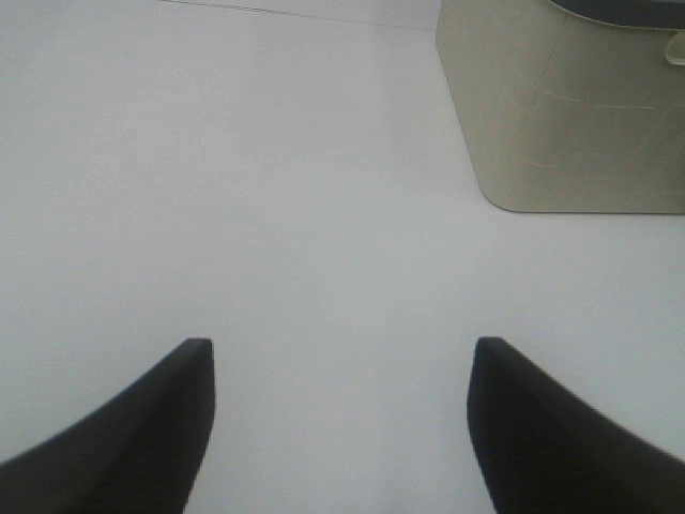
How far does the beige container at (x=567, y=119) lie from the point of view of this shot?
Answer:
around 38.2 centimetres
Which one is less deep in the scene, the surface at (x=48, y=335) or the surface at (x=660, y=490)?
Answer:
the surface at (x=660, y=490)
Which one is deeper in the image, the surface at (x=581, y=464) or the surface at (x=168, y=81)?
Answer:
the surface at (x=168, y=81)
